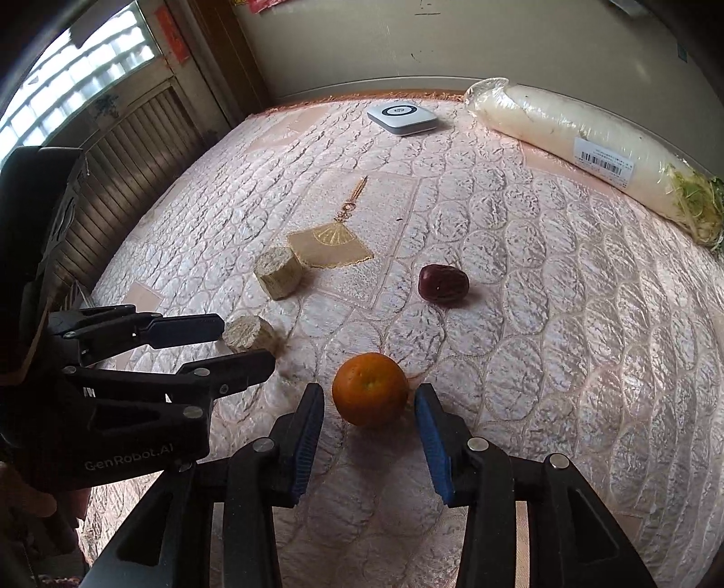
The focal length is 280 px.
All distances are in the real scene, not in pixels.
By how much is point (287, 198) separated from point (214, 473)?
24.0cm

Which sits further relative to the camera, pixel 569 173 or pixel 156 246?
pixel 156 246

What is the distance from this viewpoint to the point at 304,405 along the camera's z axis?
0.331ft

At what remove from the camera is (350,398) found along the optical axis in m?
0.113

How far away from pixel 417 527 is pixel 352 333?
108 millimetres

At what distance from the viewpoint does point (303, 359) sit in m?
0.155

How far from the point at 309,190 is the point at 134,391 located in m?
0.222

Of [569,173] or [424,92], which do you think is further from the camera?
[424,92]

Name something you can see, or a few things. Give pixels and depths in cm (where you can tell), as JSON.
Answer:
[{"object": "dark red date", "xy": [442, 285], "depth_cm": 14.0}, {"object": "orange", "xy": [370, 389], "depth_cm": 11.2}, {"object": "wrapped white radish", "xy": [597, 154]}]

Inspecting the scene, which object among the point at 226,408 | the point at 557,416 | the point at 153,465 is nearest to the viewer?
the point at 153,465

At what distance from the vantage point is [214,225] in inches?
9.85

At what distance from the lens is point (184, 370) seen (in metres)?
0.099

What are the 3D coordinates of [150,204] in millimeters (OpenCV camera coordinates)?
(-483, -263, 450)

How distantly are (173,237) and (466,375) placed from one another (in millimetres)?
341

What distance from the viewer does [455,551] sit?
89mm

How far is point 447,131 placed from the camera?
249mm

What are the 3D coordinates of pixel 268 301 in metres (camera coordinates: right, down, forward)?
(-0.066, -0.013, 0.183)

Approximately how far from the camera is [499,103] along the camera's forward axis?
0.613ft
